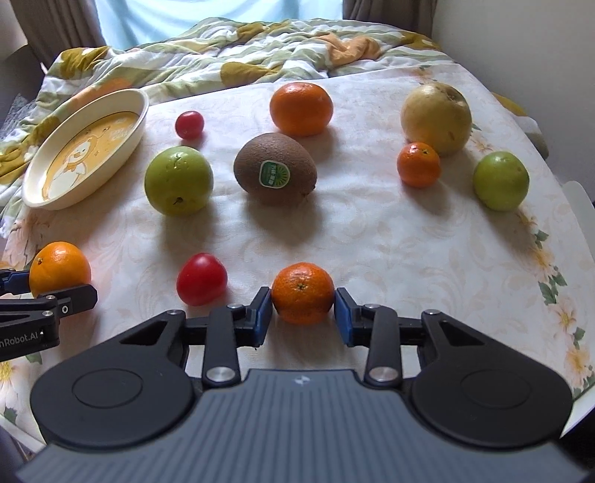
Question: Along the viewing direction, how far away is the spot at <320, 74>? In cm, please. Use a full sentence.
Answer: The range from the camera to the spot at <320, 74> is 61.3 cm.

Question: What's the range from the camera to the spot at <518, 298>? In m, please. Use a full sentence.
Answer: The distance between the lens and the spot at <518, 298> is 0.154 m.

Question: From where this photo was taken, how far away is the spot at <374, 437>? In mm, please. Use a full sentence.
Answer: The distance between the lens and the spot at <374, 437> is 38 mm.

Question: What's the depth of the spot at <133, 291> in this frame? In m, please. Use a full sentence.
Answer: The distance from the camera to the spot at <133, 291> is 0.171 m.

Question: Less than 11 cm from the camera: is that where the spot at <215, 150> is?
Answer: No.

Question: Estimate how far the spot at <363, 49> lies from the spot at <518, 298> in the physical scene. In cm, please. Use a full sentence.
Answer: The straight-line distance between the spot at <518, 298> and the spot at <363, 49> is 84.2 cm.

